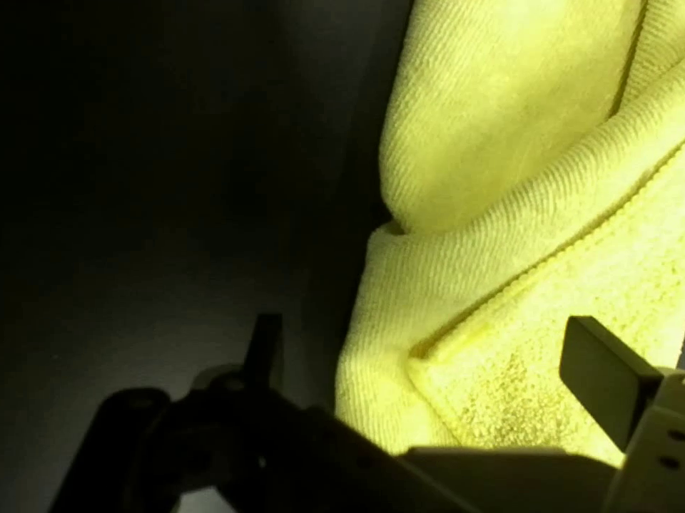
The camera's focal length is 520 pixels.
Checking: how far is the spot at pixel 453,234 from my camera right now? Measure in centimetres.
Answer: I'd estimate 16.3 centimetres.
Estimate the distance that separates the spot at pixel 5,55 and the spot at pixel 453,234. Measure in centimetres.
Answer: approx 15.9 centimetres
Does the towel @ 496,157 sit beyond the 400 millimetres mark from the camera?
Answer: Nope
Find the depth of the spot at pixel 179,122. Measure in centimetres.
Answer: 18.3 centimetres, roughly.
